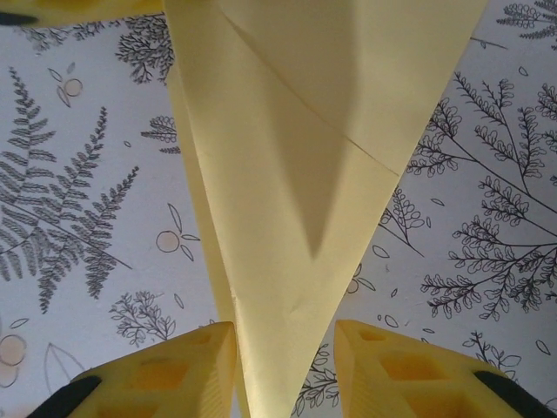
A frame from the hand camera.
Along the camera's viewing axis, the pale-yellow paper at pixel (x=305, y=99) is 12.6 cm out.
To face the pale-yellow paper head-on, the arm should shift in its camera frame up.
The TCP must translate sideways to align with the pale-yellow paper, by 0.8 cm to the right.
